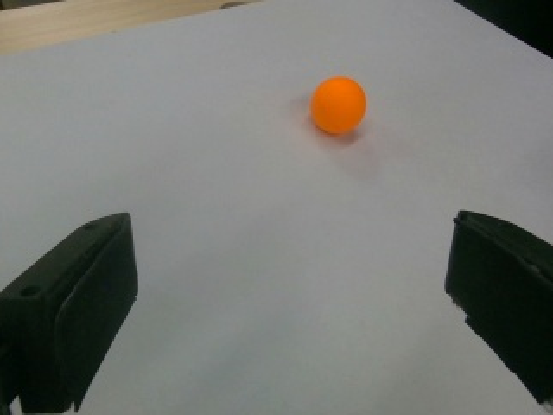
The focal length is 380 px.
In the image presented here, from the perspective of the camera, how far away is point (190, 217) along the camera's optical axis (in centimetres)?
21.8

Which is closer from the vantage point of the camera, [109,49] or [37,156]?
[37,156]

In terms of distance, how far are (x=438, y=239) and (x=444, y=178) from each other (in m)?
0.058

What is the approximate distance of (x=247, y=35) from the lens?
1.128ft

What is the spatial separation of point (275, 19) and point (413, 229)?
0.825 ft

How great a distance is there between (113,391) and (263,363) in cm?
6.8

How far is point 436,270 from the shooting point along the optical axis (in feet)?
0.758

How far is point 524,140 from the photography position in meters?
0.330

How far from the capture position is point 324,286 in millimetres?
209

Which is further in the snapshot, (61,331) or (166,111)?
(166,111)

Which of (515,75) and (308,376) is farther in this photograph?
(515,75)

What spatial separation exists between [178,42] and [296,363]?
273 millimetres

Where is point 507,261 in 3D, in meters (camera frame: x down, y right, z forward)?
(0.009, 0.040, 0.067)

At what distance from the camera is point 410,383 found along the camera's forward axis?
7.39 inches

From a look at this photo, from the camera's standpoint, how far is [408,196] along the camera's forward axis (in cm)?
26.3

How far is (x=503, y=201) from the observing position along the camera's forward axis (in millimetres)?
279

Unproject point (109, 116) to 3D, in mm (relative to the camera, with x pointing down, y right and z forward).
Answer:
(-62, -115, 251)

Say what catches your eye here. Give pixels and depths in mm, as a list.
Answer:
- orange ball [337,104]: 261 mm
